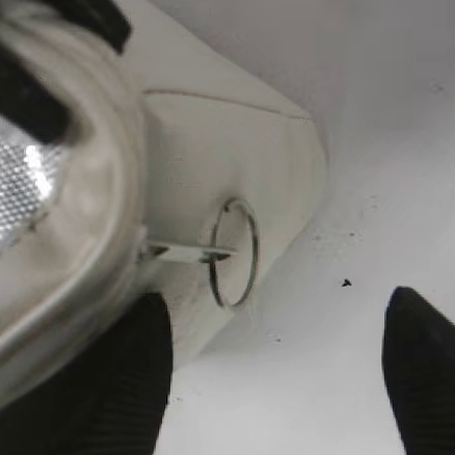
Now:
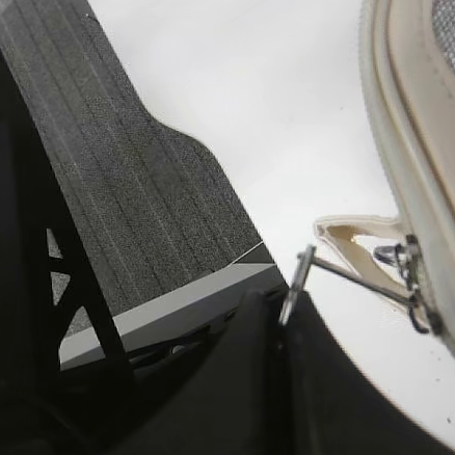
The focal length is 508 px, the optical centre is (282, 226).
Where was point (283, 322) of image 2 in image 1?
on the gripper
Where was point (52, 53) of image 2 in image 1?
out of view
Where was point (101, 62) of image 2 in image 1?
out of view
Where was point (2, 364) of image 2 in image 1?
out of view
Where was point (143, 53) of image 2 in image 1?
out of view
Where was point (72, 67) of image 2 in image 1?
out of view
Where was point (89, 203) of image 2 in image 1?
out of view
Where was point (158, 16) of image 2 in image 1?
out of view
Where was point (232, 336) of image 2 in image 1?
on the gripper
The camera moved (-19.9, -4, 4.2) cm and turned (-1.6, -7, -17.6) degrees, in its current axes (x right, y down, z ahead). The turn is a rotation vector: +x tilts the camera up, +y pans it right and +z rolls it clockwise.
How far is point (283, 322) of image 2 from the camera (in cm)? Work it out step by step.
Match in image 1: it moves with the camera, so can't triangulate
Depth by eye ~ 10.3 cm
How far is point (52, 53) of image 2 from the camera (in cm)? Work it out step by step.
Match in image 1: out of view, so can't triangulate
Depth by eye ~ 150.2 cm
